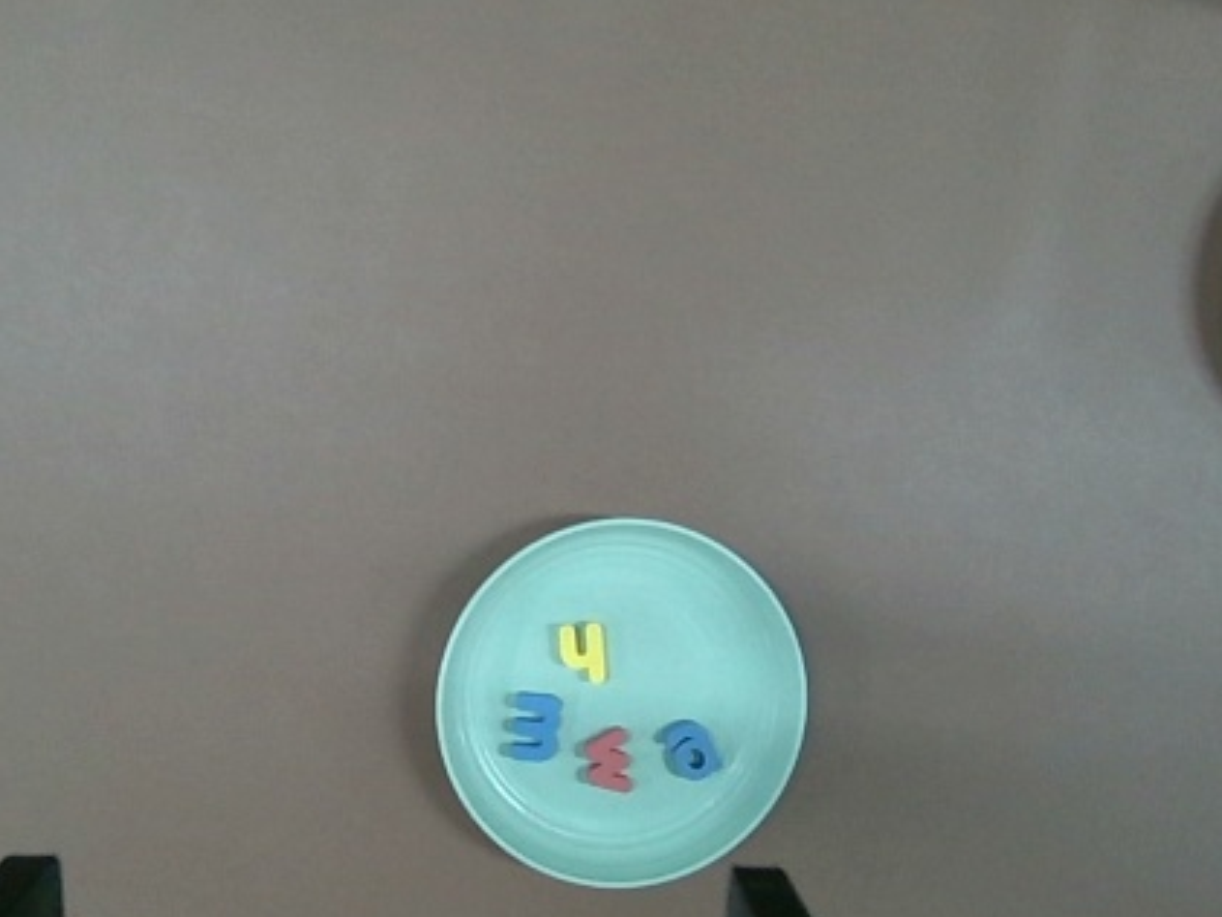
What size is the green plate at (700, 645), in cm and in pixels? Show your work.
Physical span ≈ 19.8 cm
Edges: (436, 703), (805, 703)
Apparent span = 805 - 436 = 369 px
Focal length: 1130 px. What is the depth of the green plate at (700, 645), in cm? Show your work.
Depth = focal length * physical span / apparent span = 1130 * 19.8 / 369 = 60.6 cm
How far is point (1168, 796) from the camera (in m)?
0.650
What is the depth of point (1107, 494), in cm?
63.8
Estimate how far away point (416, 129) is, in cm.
60.0
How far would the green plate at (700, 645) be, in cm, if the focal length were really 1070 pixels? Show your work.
Depth = focal length * physical span / apparent span = 1070 * 19.8 / 369 = 57.4 cm
